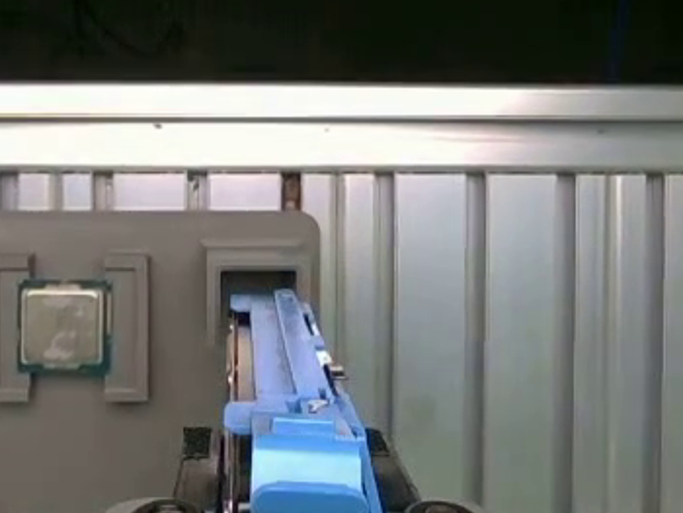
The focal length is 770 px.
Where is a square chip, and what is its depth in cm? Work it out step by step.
Pixel: (61, 311)
Edge pixels: (20, 326), (108, 326)
Apparent size = 108 - 20 = 88 px
Real size ≈ 3.5 cm
Depth = focal length * real size / apparent size = 770 * 3.5 / 88 = 30.6 cm
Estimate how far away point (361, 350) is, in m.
0.332
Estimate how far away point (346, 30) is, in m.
1.172
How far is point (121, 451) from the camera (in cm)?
31.8
